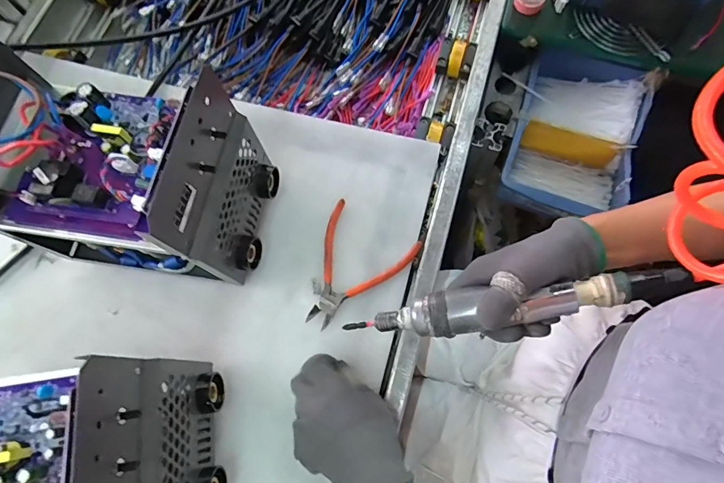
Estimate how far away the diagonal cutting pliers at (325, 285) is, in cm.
48.7
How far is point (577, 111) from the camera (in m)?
0.567
